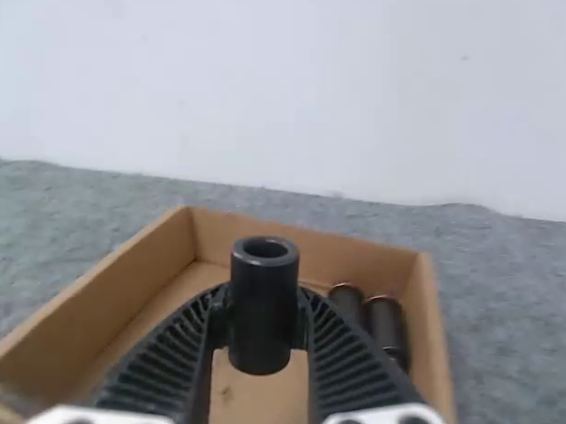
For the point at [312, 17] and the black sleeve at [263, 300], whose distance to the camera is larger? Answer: The point at [312, 17].
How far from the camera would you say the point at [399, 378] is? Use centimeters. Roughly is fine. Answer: 9 centimeters.
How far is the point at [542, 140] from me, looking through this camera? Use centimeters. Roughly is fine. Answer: 35 centimeters.
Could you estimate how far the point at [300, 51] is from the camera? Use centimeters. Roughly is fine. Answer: 34 centimeters.
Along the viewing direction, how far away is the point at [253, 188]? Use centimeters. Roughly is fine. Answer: 41 centimeters.
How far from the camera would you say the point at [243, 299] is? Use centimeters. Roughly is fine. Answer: 11 centimeters.
